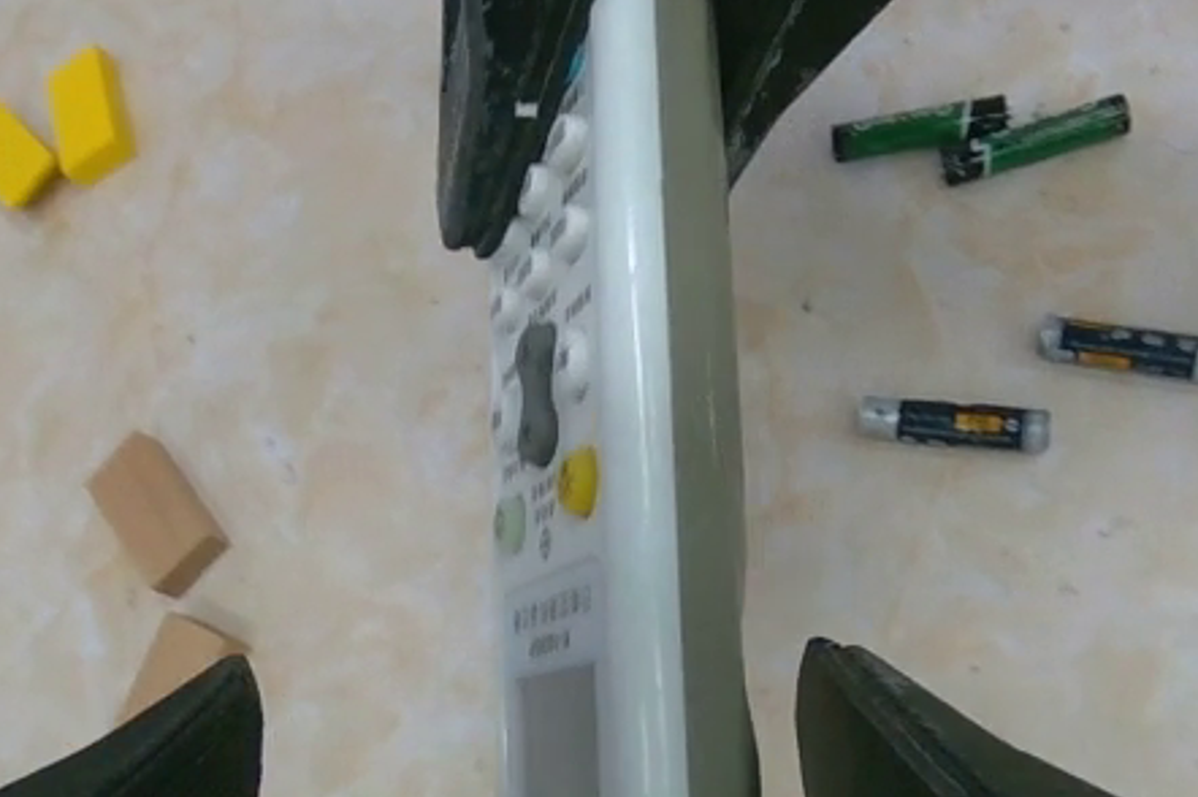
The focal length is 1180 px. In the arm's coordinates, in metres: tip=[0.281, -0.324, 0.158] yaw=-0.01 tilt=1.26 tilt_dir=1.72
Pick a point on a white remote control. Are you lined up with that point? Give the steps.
White remote control: at (613, 473)
Where the gripper would land if lowered straight down: (545, 678)
Error right in the image ≈ 0.022 m
Error up in the image ≈ 0.012 m
Image right, in the arm's axes = (cos(yaw), sin(yaw)) = (cos(-0.01), sin(-0.01)) = (1.000, -0.010)
Image up, in the arm's axes = (-sin(yaw), cos(yaw)) = (0.010, 1.000)
Move = error right · image right + error up · image up = 0.022 · (1.000, -0.010) + 0.012 · (0.010, 1.000) = (0.022, 0.012) m
Goal = tip + move = (0.281, -0.324) + (0.022, 0.012) = (0.303, -0.312) m
Length of the move = √(0.022² + 0.012²) = 0.025 m
Lined up (within 0.02 m)? 0.025 ≥ 0.02, so no
